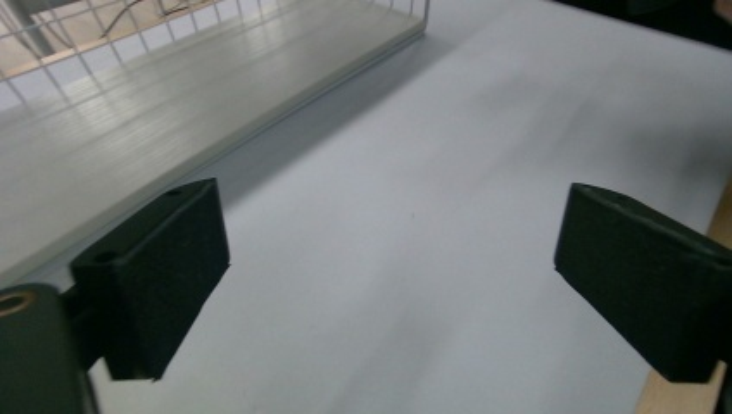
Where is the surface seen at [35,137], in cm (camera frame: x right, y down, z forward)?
(-22.8, -4.9, 25.7)

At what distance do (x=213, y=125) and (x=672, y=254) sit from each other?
10.50 inches

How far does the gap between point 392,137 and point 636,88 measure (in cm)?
22.6

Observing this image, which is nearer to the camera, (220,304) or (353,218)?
(220,304)

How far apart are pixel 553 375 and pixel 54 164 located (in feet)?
1.03

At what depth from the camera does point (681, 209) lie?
23.9cm

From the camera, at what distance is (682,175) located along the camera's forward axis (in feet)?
0.85

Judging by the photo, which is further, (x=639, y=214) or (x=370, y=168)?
(x=370, y=168)

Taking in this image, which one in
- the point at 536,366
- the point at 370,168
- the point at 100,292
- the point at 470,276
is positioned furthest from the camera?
the point at 370,168

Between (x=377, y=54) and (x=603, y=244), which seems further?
(x=377, y=54)

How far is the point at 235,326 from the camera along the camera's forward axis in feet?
0.61

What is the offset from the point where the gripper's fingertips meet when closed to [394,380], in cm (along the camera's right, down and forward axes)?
(0.3, 7.7, 5.9)

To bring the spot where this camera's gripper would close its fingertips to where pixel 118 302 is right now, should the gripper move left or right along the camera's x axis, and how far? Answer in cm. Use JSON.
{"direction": "left", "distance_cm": 5.1}

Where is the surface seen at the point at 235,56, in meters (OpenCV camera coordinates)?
(-0.115, -0.134, 0.330)

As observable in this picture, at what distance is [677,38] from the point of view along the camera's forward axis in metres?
0.38

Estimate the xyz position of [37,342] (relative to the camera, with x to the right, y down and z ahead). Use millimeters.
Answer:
(-45, 19, 51)

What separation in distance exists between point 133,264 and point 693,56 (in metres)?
0.48

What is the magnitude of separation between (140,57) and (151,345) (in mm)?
344

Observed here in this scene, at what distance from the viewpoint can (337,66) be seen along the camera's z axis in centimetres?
31.6

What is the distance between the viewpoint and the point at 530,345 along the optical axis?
18.1 centimetres

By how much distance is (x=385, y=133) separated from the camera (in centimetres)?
28.5

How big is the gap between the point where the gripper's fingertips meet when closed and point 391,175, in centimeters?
14.7

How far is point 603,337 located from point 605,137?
0.17 m

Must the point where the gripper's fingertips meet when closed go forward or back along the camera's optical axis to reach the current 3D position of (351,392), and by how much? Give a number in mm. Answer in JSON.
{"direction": "forward", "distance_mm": 55}

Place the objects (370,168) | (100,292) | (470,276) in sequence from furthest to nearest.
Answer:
(370,168) > (470,276) > (100,292)

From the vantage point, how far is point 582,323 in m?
0.19

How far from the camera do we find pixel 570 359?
17.7cm
